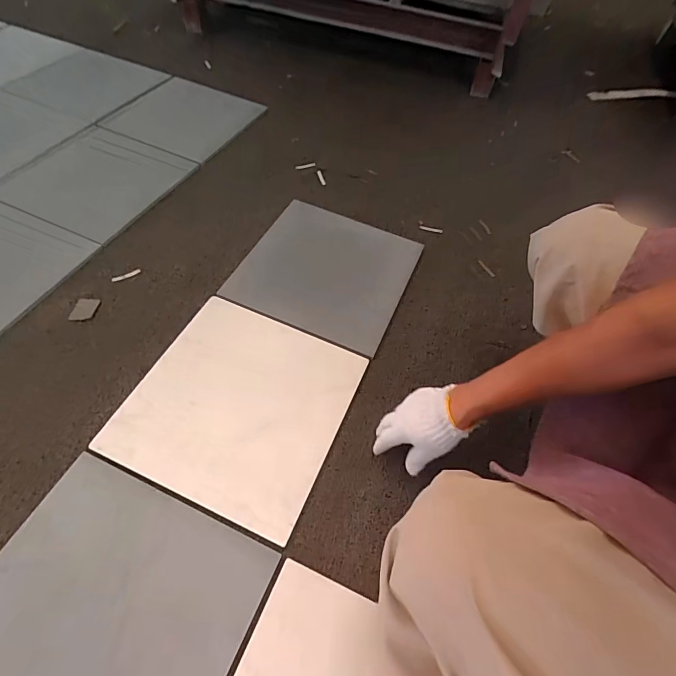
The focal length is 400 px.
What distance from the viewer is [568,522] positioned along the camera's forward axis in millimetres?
252

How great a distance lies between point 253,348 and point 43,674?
44.6cm

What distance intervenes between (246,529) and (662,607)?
43.2 cm

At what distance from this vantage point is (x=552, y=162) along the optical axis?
1.112 m

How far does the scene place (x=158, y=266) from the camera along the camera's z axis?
0.758 m

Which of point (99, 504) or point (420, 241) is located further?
point (420, 241)

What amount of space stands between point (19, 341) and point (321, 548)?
574 millimetres

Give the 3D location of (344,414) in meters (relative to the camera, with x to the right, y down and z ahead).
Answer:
(0.010, 0.118, 0.619)

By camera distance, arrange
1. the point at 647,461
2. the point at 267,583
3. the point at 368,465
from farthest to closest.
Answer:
1. the point at 368,465
2. the point at 267,583
3. the point at 647,461

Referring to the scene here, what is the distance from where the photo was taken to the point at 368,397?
639 mm

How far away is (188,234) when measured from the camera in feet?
2.689

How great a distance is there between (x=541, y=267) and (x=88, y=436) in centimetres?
63.2

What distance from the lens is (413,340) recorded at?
70.6 centimetres

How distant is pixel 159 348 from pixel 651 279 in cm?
66.3

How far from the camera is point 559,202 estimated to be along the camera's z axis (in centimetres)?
108.6

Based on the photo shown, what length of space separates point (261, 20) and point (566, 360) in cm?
158.8

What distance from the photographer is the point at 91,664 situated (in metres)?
0.434

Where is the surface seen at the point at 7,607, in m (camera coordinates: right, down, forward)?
(-0.363, 0.296, 0.445)

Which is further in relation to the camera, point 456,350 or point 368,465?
point 456,350

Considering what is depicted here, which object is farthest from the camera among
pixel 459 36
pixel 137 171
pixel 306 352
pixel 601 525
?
pixel 459 36

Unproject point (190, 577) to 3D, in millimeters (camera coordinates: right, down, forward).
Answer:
(-179, 290, 491)

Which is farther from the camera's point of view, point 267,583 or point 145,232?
point 145,232

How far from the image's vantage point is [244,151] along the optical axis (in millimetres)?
979
